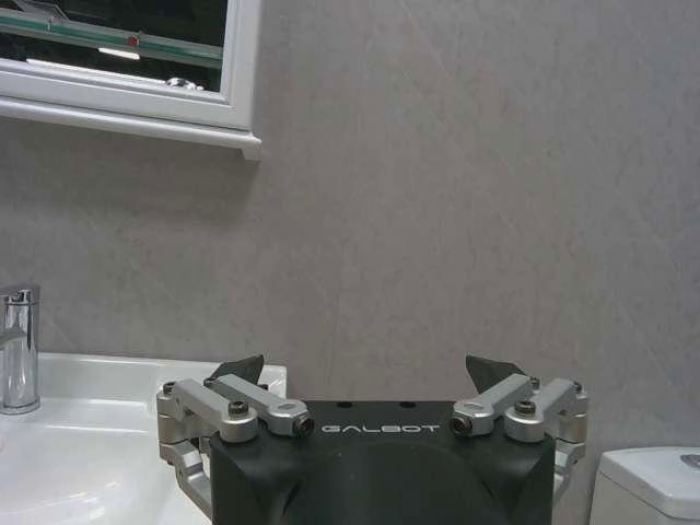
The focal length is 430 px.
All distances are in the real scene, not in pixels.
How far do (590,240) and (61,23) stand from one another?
0.955m

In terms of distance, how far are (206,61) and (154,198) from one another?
0.763ft

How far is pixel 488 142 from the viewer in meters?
0.775

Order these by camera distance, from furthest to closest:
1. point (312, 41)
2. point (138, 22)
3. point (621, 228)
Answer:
1. point (621, 228)
2. point (312, 41)
3. point (138, 22)

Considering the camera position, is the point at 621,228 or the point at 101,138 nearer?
the point at 101,138

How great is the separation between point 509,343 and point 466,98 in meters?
0.464

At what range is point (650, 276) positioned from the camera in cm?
83.8

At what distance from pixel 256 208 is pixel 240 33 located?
0.881 feet

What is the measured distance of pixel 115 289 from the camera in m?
0.701

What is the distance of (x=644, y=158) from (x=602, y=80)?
0.175 m

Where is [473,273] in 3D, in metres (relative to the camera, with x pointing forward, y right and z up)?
(0.790, 0.240, -0.015)

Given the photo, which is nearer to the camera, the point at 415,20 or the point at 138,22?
the point at 138,22

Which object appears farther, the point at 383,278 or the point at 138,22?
the point at 383,278

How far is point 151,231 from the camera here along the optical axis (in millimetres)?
704

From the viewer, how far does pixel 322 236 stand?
0.754 meters

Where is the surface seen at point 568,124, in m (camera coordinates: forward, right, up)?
(0.793, 0.423, 0.268)

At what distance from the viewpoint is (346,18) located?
725 mm

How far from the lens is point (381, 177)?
75.7cm

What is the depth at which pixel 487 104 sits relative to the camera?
2.522 feet

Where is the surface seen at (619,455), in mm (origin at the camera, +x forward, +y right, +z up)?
(823, 542, -374)

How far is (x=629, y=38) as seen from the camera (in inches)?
31.59

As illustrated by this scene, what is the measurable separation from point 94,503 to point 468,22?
95.6 centimetres

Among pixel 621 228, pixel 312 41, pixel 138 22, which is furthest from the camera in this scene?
pixel 621 228
